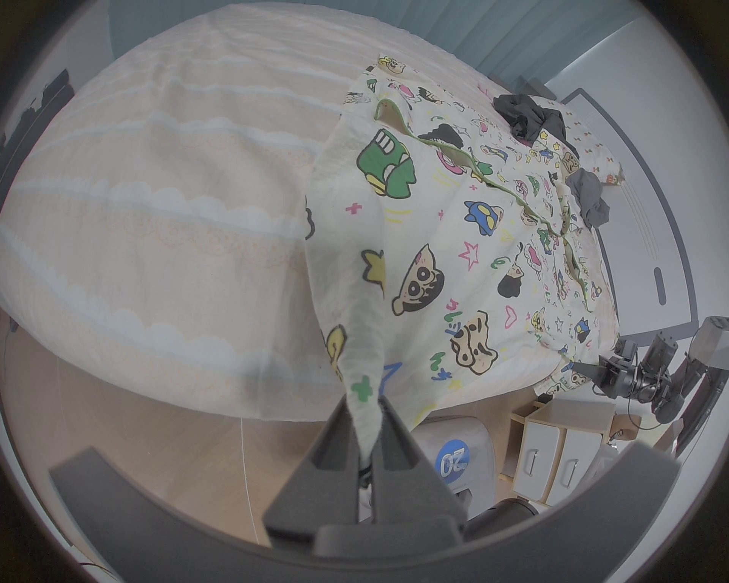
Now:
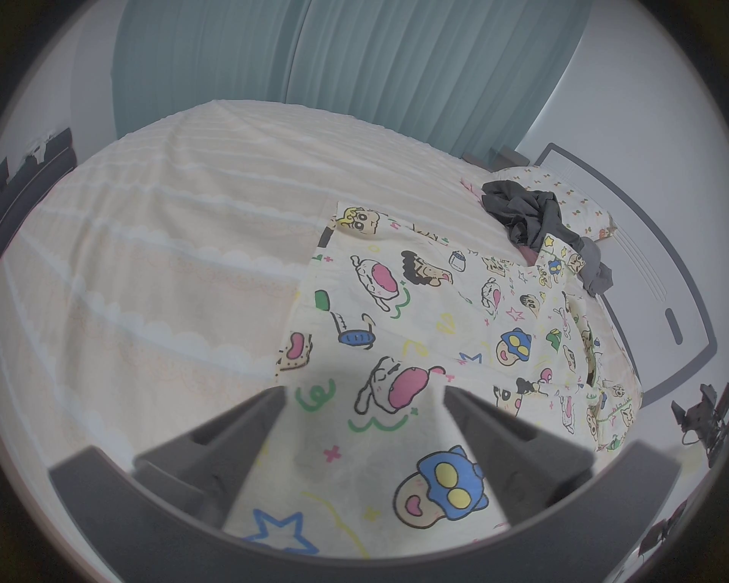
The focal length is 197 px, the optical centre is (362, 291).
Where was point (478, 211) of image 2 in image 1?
[487, 106]
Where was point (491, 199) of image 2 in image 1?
[501, 101]
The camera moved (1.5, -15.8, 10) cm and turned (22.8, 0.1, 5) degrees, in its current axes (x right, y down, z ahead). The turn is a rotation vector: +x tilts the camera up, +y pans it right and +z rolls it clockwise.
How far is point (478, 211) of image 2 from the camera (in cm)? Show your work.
Same point in image 1: (487, 106)
Lens distortion: too large to triangulate
Estimated depth ≈ 41.6 cm
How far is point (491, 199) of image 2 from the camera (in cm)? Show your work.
Same point in image 1: (501, 101)
Lens distortion: too large to triangulate
Estimated depth ≈ 43.3 cm
